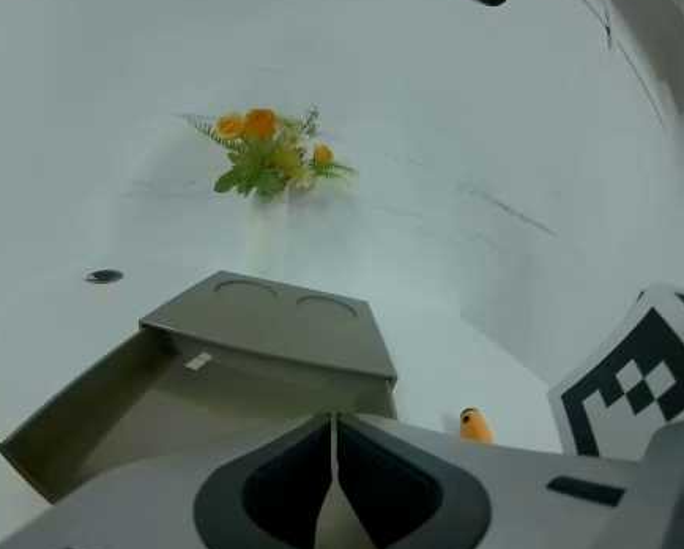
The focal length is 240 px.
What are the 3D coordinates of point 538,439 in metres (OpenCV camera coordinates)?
(0.237, 0.188, 0.197)

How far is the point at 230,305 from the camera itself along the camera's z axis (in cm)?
23.9

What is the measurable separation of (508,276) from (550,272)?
0.202 m

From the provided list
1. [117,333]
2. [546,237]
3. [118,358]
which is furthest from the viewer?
[546,237]

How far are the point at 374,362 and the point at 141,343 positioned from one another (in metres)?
0.206

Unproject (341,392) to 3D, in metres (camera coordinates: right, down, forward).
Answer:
(0.000, 0.105, 0.197)

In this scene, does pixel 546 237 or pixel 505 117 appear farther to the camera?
pixel 546 237

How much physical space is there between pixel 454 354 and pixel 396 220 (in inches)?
11.13

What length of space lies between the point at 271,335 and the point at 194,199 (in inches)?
13.85

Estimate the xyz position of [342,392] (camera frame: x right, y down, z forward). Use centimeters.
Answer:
(0.1, 10.5, 19.6)

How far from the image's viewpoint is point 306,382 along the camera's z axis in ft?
0.641

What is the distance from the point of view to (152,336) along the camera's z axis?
0.566ft

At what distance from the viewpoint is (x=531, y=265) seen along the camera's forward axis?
0.590 metres

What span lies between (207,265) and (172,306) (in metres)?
0.266

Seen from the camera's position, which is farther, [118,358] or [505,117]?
[505,117]

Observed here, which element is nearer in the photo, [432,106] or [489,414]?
[489,414]

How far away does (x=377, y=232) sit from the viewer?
485 millimetres

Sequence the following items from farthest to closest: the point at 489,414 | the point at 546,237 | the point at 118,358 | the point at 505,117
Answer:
the point at 546,237, the point at 505,117, the point at 489,414, the point at 118,358

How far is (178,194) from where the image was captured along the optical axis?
0.392 meters

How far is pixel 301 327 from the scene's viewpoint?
23.2cm

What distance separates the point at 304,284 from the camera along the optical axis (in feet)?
1.600

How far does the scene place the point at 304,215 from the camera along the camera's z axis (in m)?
0.450

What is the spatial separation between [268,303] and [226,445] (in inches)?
8.22
